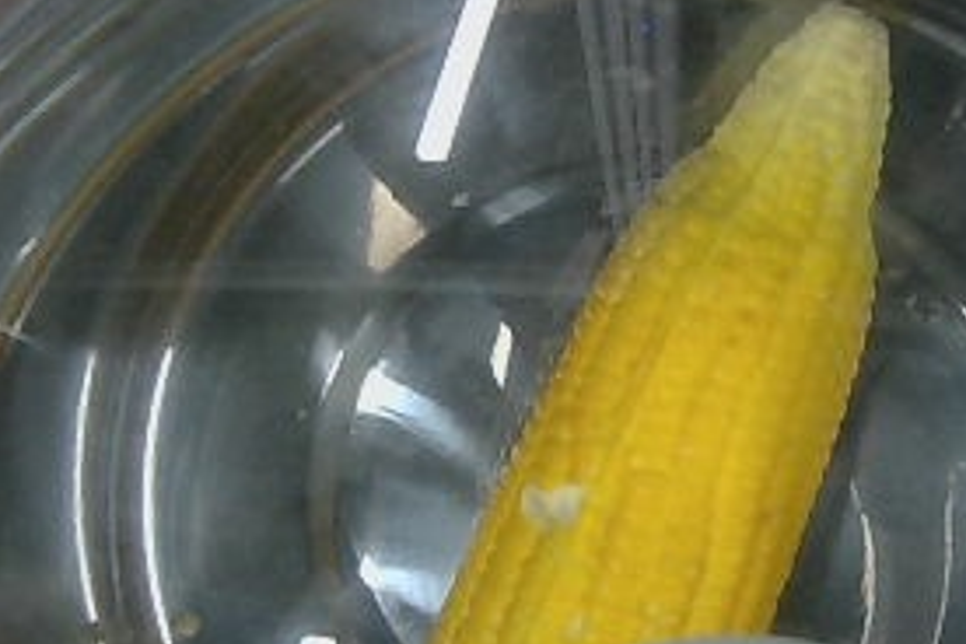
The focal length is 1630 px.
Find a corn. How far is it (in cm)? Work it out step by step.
Pixel: (652, 509)
Endpoints: (505, 479), (775, 604)
Span in the image = sqrt((775 - 505)**2 + (604 - 479)**2) = 298 px
Real span ~ 4.6 cm
Distance = focal length * real span / span in the image = 1630 * 4.6 / 298 = 25.2 cm
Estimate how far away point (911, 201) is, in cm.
27.1
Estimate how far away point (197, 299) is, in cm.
25.5
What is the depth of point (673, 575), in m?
0.24
